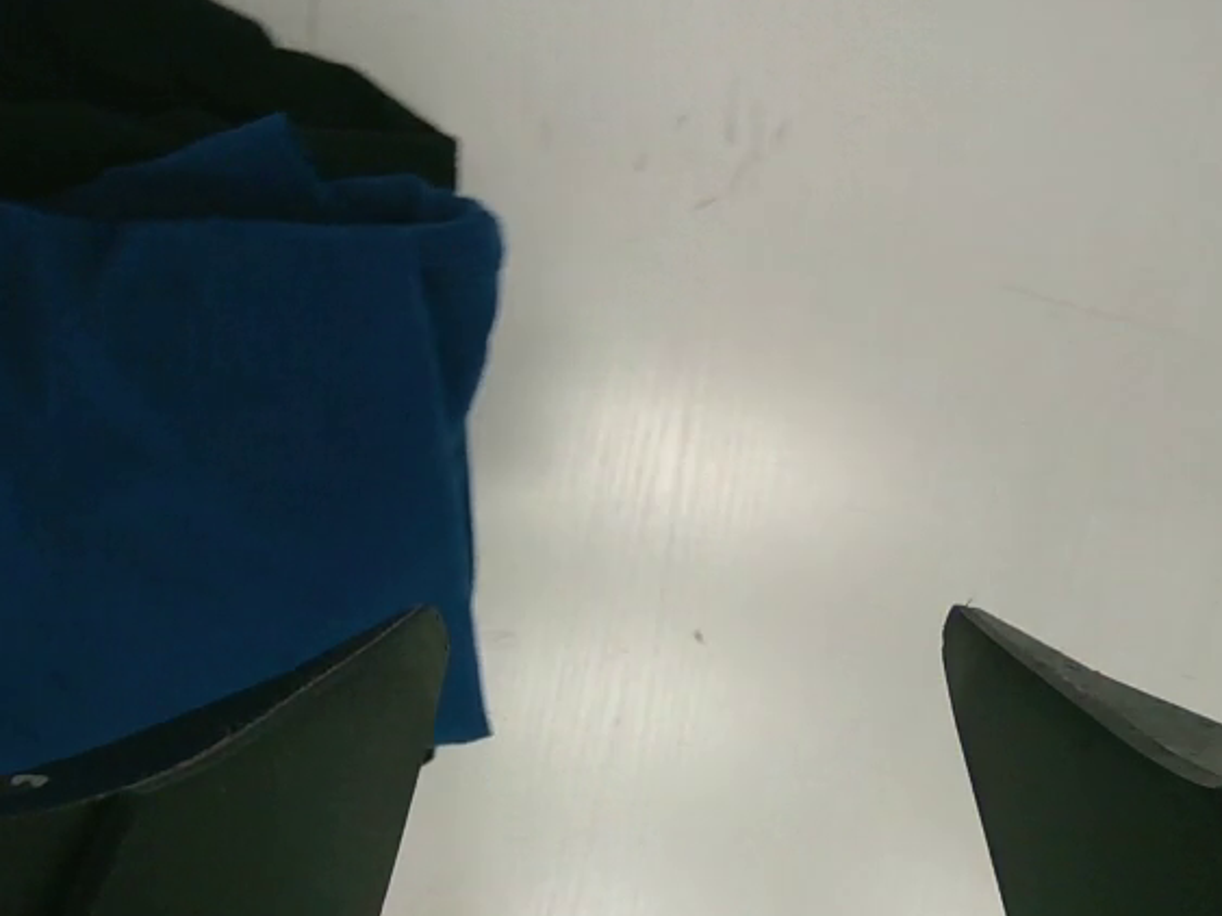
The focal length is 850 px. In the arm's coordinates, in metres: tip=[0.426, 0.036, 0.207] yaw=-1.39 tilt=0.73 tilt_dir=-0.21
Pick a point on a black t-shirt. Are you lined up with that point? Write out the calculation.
Black t-shirt: pixel (263, 83)
Where the gripper would land if it went straight down: (534, 468)
Error right in the image ≈ -0.080 m
Error up in the image ≈ 0.125 m
Image right, in the arm's axes = (cos(yaw), sin(yaw)) = (cos(-1.39), sin(-1.39)) = (0.180, -0.984)
Image up, in the arm's axes = (-sin(yaw), cos(yaw)) = (0.984, 0.180)
Move = error right × image right + error up × image up = -0.080 × (0.180, -0.984) + 0.125 × (0.984, 0.180) = (0.109, 0.101) m
Goal = tip + move = (0.426, 0.036) + (0.109, 0.101) = (0.535, 0.137) m
Distance to move = √(0.109² + 0.101²) = 0.149 m
Lined up (within 0.02 m)? 0.149 ≥ 0.02, so no
